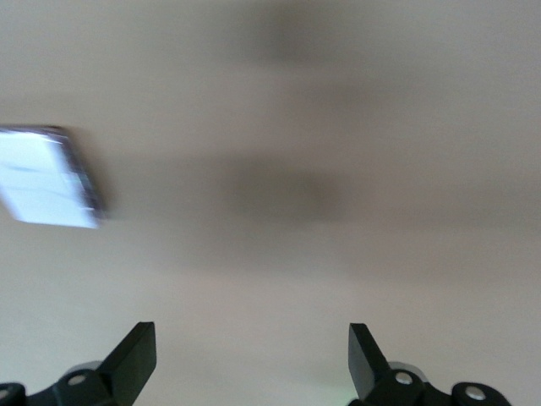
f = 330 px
How far from the camera would you say the point at (117,32) is in centimetres? Answer: 19.0 cm, roughly.
How far from the camera would you say the flat phone at (46,178) is in centimetres? Answer: 25.1 cm, roughly.
How far from the camera would you say the point at (472,133) is in centimetres? Answer: 19.7 cm, roughly.
How far from the camera would you say the point at (260,13) is in centimetres? Answer: 17.4 cm, roughly.
How far from the camera would you say the point at (269,41) is in centimetres? Answer: 18.2 cm, roughly.
How far from the camera would you say the point at (323,178) is in centimetres? Answer: 23.1 cm, roughly.
